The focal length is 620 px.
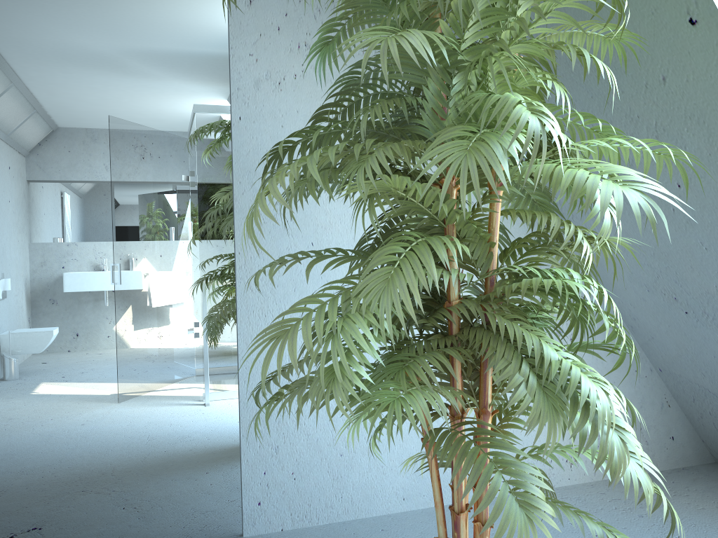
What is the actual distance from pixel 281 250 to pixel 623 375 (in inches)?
65.0

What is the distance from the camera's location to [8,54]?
6.72 feet

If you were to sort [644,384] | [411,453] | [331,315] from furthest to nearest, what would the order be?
[644,384] → [411,453] → [331,315]

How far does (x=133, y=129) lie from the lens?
2.17 m

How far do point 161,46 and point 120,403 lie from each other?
1.26 m

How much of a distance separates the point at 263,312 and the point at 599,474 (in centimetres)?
168

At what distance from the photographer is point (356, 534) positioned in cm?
229

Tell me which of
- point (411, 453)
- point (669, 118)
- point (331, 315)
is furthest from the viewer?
point (411, 453)

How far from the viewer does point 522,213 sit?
53.9 inches

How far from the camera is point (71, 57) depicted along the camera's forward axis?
2106 mm

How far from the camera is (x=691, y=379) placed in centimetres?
267

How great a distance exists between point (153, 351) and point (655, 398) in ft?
7.26

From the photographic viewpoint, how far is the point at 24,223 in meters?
2.07

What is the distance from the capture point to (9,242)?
2058 millimetres

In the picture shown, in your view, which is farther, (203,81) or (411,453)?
(411,453)

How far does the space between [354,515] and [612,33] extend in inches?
74.9

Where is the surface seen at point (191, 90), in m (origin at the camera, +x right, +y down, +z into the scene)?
(-0.60, -0.64, 2.23)

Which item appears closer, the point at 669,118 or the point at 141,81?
the point at 669,118

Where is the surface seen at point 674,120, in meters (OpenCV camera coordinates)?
(0.93, -0.44, 1.83)

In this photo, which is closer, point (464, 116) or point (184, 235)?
point (464, 116)

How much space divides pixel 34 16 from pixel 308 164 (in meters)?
1.51

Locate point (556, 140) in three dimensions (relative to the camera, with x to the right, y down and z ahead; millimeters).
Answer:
(286, -186, 901)

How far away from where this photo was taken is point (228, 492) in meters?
2.29
